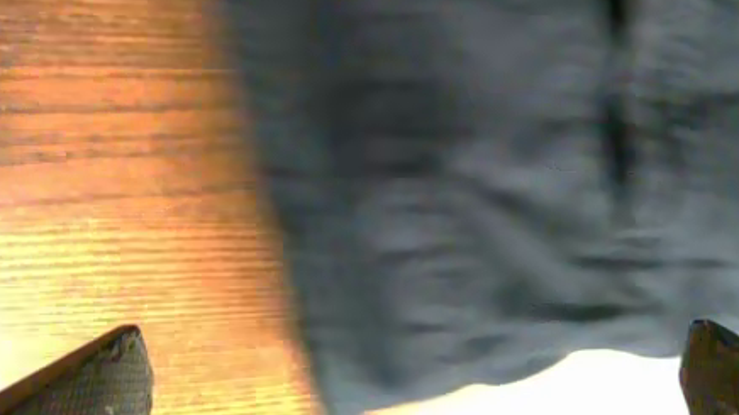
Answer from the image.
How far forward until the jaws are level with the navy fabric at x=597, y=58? approximately 8.6 cm
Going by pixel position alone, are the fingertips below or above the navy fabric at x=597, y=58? below
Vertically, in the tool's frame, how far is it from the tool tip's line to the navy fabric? up by 2.8 cm
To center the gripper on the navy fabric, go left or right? right
